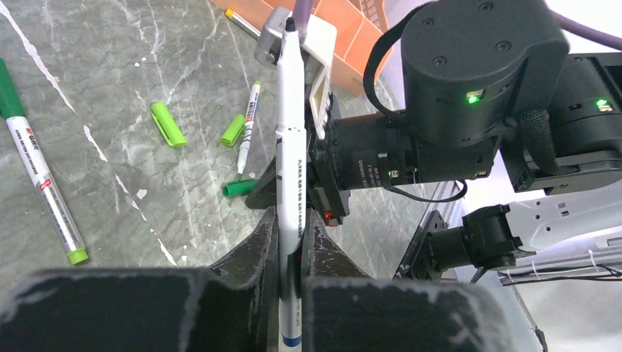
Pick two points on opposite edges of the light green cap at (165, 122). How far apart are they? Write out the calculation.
Actual size ≈ 4.2 cm
Edges: (154, 104), (179, 146)
Size in the image = √((179 − 154)² + (146 − 104)²) = 49 px
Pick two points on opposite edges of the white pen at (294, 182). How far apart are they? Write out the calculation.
Actual size ≈ 1.0 cm
Edges: (276, 182), (306, 182)
Size in the image = 306 − 276 = 30 px
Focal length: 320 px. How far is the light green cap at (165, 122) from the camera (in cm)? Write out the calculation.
Depth = focal length × actual size / size in the image = 320 × 4.2 / 49 = 27.4 cm
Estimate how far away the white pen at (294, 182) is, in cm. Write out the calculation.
Depth = focal length × actual size / size in the image = 320 × 1.0 / 30 = 10.7 cm
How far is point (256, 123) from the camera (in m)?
0.36
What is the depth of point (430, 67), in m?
0.15
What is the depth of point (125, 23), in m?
0.29
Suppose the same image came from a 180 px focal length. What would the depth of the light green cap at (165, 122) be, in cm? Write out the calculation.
Depth = focal length × actual size / size in the image = 180 × 4.2 / 49 = 15.4 cm
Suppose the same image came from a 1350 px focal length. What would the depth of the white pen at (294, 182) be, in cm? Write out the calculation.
Depth = focal length × actual size / size in the image = 1350 × 1.0 / 30 = 45.0 cm
